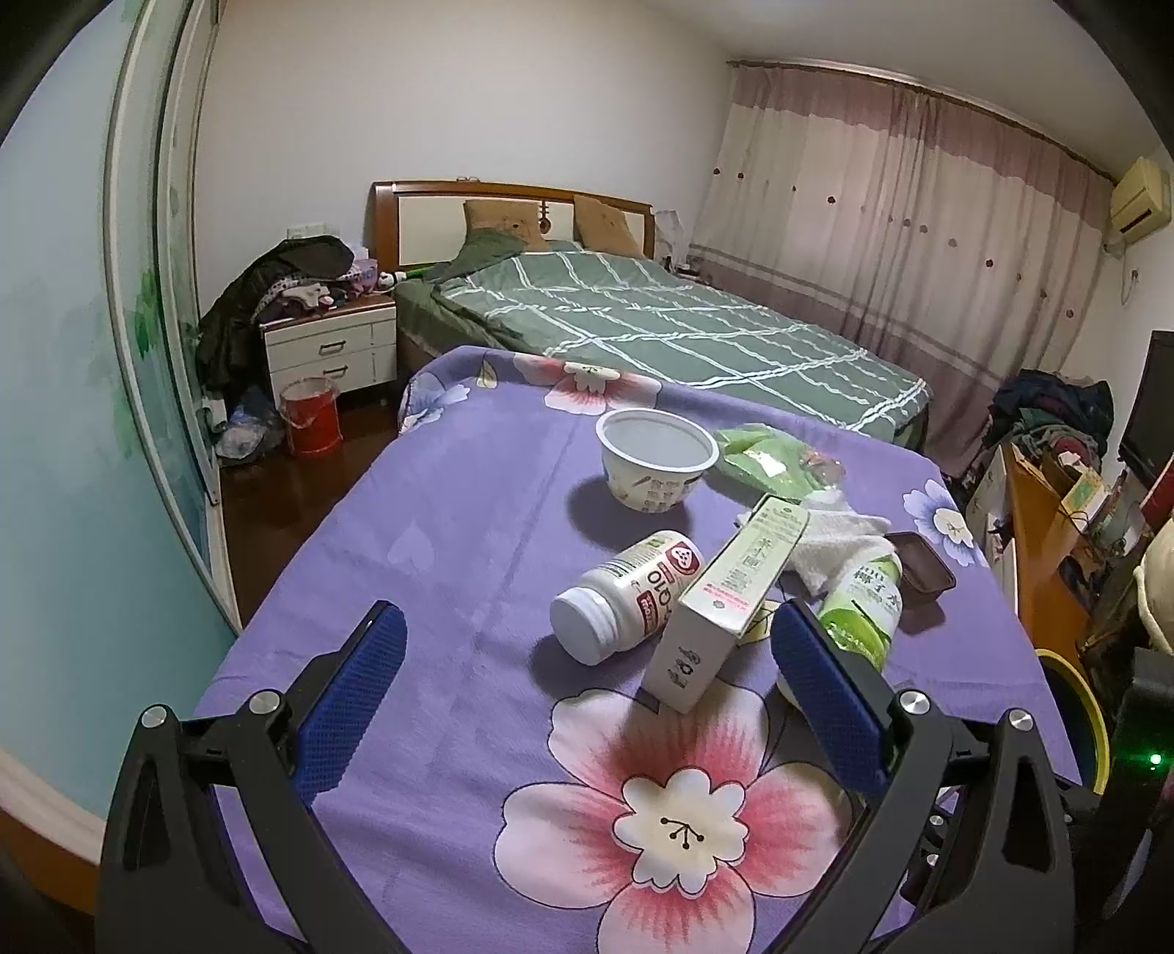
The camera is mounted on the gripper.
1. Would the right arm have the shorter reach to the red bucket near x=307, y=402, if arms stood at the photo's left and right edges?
No
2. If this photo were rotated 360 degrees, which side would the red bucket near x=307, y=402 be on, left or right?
Left
